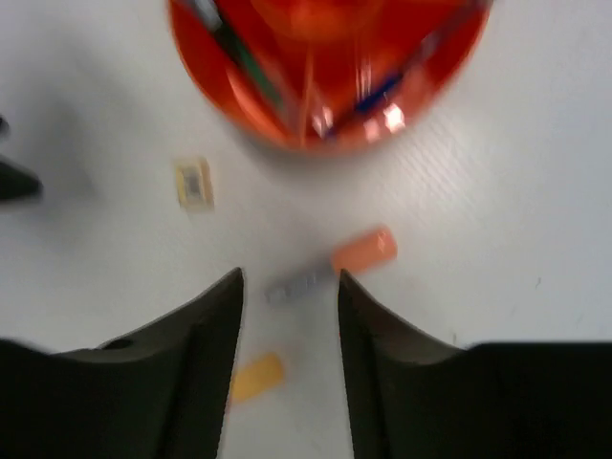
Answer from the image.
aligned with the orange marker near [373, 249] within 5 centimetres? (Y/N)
N
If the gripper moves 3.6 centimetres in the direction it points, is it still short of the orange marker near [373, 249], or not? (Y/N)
Y
